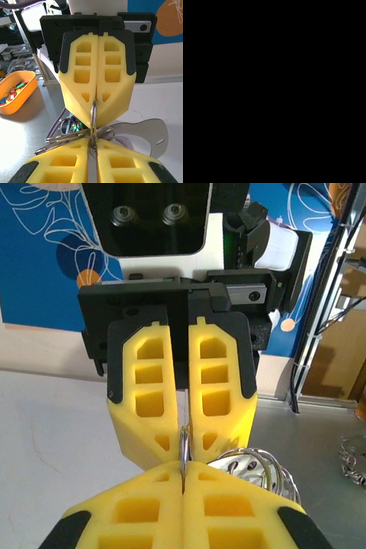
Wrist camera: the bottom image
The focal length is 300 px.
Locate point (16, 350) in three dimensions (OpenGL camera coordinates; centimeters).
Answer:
(-45.1, 4.3, -80.5)

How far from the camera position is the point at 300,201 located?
639 mm

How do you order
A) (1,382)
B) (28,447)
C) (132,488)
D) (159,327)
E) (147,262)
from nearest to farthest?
(132,488), (159,327), (147,262), (28,447), (1,382)

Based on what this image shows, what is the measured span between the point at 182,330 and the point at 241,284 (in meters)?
0.04

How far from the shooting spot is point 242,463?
11.0 centimetres

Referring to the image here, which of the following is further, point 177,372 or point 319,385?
point 319,385

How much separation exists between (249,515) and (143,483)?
0.088ft

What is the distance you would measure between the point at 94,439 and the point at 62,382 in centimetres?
23.9

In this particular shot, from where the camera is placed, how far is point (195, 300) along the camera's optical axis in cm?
13.5

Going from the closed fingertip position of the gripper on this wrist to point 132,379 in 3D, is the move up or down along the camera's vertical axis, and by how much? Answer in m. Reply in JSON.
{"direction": "up", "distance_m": 0.030}

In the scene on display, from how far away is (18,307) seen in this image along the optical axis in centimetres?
75.2

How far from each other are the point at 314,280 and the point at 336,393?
21.50 inches

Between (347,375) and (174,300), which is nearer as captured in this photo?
(174,300)

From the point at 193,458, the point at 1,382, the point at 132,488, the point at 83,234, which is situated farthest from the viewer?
the point at 1,382

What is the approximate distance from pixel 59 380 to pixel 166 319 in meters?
0.73

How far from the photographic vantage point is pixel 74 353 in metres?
0.81

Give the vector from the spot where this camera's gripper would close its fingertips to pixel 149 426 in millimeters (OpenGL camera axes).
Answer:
(-12, 13, -12)

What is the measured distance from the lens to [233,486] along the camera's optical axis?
73 mm

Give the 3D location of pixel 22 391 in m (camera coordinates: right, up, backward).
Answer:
(-0.395, -0.063, -0.728)

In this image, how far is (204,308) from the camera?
0.433 ft

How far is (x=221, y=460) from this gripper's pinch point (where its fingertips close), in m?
0.02

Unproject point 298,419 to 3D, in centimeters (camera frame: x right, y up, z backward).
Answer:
(29.5, -13.7, -76.7)

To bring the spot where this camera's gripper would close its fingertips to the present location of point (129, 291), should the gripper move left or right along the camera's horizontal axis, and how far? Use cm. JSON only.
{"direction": "left", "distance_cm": 2.5}

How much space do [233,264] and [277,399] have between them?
0.66 metres

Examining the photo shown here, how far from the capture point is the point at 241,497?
0.233ft

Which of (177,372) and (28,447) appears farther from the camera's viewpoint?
(28,447)

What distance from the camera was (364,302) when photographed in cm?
70.9
